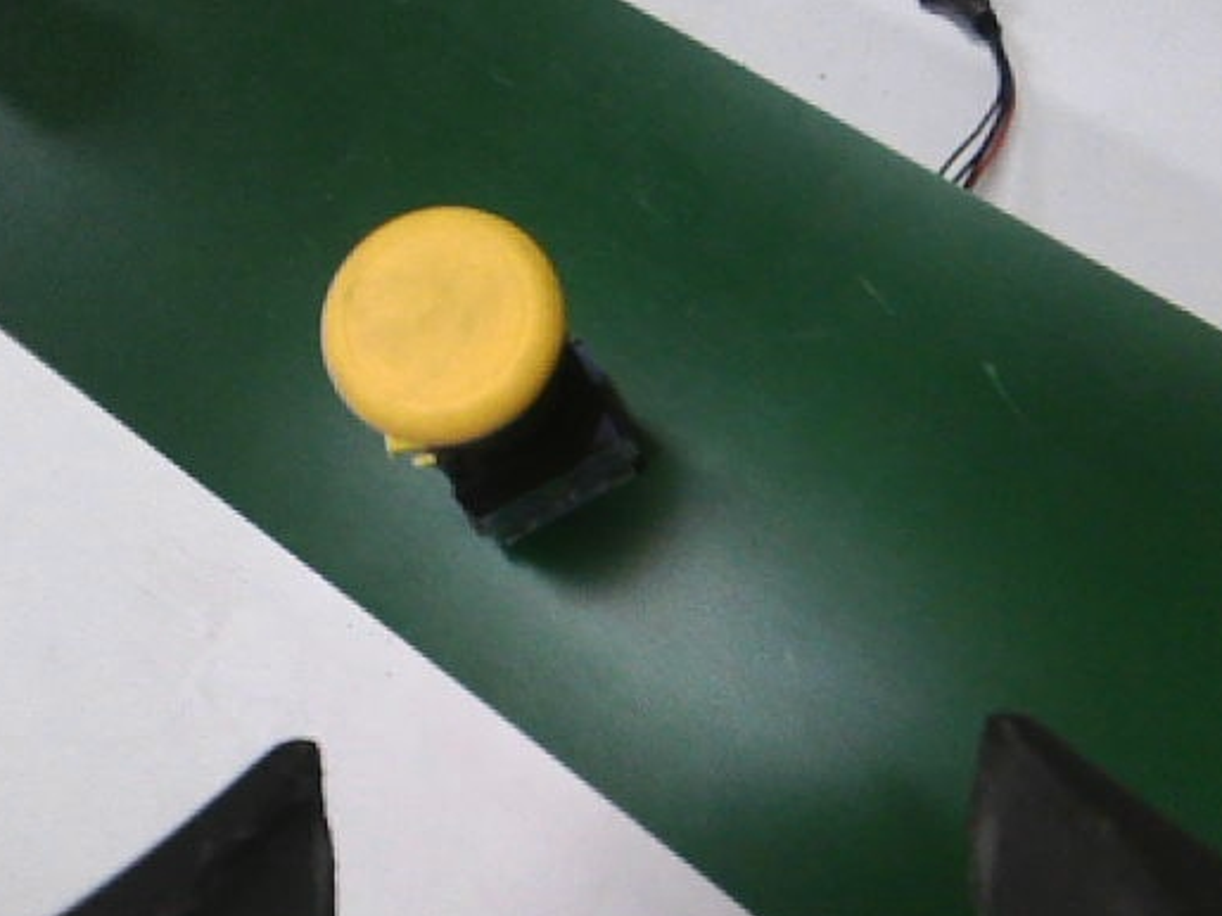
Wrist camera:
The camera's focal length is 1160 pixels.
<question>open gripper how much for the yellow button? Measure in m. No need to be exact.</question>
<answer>Something like 0.04 m.</answer>
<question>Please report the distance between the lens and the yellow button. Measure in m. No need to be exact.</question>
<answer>Roughly 0.17 m from the viewpoint.</answer>
